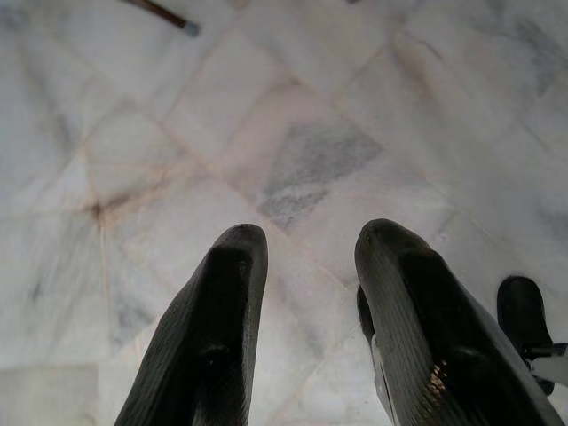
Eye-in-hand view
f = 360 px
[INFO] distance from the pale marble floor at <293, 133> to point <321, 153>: 7.0 cm
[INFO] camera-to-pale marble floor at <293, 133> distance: 71.6 cm
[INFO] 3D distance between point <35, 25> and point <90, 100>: 24.6 cm
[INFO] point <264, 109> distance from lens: 73.1 cm
